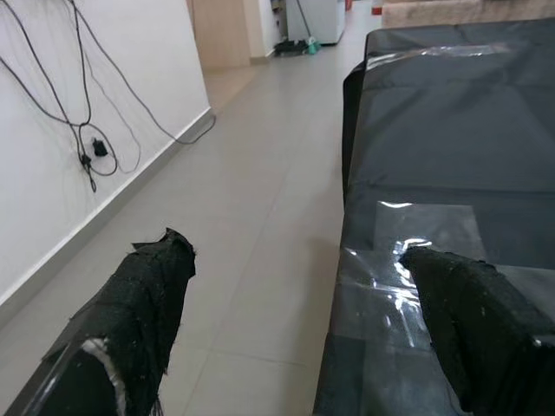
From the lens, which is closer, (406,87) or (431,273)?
(431,273)

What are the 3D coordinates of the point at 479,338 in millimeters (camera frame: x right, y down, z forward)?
(40, 26, 70)

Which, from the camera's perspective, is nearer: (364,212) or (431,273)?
(431,273)

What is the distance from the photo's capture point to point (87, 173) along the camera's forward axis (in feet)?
4.36

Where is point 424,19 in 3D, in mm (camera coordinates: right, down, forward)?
(385, -506, 928)

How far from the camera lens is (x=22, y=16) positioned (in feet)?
3.42

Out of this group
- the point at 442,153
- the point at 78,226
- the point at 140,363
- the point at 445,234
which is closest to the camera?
the point at 140,363

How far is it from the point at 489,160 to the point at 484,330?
22.9 cm

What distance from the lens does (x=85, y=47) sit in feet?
4.14

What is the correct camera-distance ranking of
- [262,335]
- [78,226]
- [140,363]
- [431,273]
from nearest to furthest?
[140,363] < [431,273] < [262,335] < [78,226]

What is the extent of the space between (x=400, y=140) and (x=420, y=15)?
0.83 meters

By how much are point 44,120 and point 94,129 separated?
208mm

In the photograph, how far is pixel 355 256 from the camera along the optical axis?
192mm

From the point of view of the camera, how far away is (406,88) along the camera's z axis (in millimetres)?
383

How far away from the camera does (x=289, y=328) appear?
3.099ft

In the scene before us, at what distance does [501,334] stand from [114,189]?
1.59 meters

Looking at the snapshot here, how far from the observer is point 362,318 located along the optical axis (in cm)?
15.9

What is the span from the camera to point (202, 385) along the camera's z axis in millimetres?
841

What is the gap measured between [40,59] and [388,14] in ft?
3.48

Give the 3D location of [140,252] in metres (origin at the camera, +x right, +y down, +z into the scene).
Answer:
(-0.033, 0.010, 0.085)

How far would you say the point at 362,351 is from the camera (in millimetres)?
147

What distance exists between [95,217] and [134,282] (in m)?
1.48
